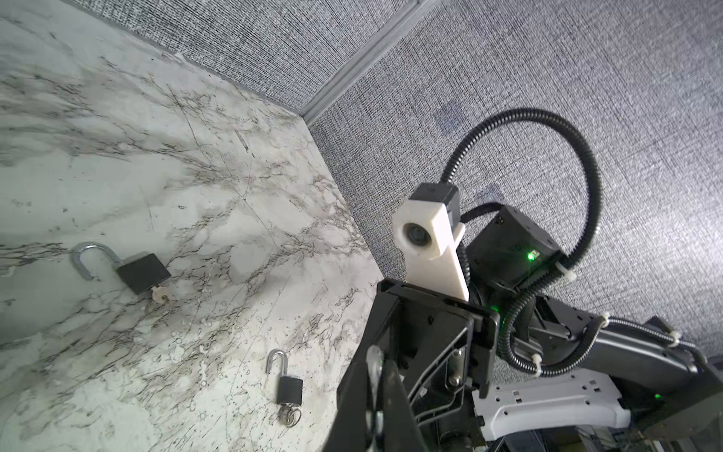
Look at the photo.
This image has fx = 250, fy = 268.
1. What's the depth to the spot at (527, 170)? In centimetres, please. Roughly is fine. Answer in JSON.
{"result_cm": 63}
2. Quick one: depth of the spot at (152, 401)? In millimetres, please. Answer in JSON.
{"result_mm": 218}
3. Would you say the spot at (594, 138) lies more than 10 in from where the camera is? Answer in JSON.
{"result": true}
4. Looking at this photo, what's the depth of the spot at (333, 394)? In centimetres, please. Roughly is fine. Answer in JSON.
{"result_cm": 38}
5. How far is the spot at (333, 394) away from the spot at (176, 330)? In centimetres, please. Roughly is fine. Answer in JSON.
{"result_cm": 23}
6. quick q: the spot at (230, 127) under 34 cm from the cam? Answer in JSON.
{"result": false}
